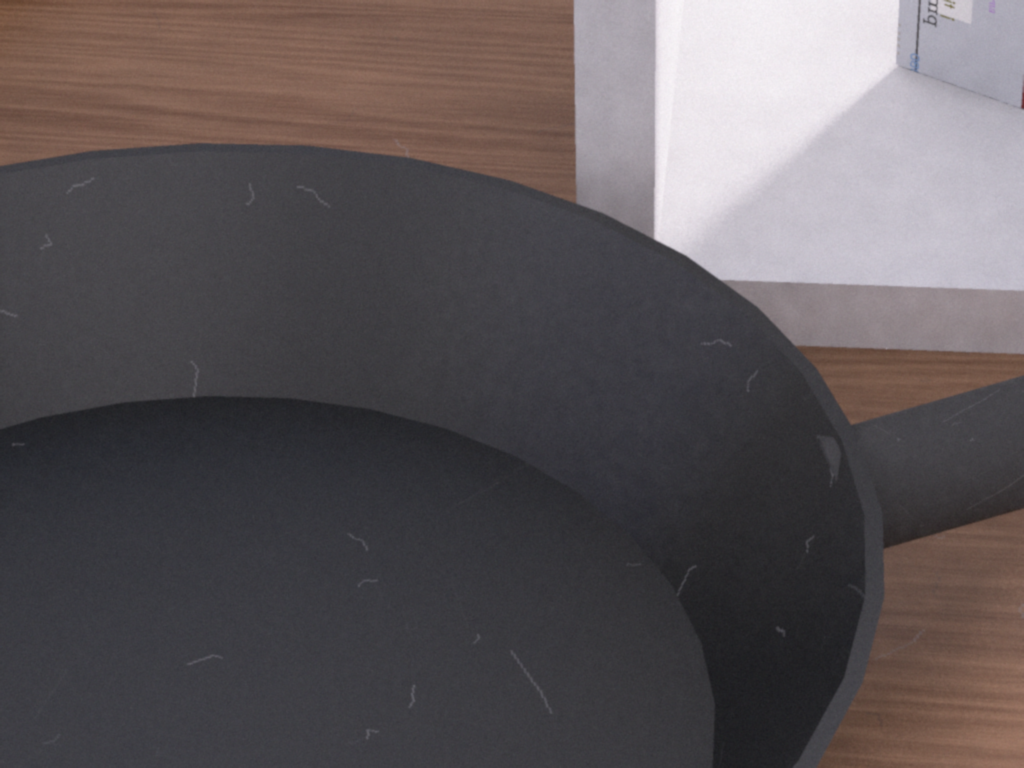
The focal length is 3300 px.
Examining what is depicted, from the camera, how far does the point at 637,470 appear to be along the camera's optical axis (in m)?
0.606

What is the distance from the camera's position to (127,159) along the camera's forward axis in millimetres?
637

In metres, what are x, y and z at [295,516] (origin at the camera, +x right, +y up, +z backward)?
(-0.040, -0.025, -0.612)

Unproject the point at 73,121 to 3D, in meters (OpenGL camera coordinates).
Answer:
(-0.097, 0.058, -0.733)

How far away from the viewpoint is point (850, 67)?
2.346 ft

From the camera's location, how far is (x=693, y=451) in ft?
1.953

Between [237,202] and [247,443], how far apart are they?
47 mm

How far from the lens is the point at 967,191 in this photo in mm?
675

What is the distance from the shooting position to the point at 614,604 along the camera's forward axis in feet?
1.935

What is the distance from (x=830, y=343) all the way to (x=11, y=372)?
16.1cm

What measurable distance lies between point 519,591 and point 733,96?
0.516ft

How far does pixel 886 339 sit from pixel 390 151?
0.127m

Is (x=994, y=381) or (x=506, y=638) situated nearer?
(x=506, y=638)

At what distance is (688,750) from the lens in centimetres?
55.9

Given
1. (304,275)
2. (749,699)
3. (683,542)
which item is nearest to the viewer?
(749,699)

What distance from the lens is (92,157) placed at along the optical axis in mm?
637

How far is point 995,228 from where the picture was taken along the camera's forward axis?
26.13 inches

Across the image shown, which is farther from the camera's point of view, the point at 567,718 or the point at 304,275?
the point at 304,275

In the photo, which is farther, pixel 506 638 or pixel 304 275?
pixel 304 275

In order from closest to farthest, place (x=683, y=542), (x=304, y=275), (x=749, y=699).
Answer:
(x=749, y=699) < (x=683, y=542) < (x=304, y=275)

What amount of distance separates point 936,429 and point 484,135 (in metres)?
0.194

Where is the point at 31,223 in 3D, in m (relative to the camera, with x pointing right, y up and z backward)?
(-0.092, 0.031, -0.635)

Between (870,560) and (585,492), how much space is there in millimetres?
92
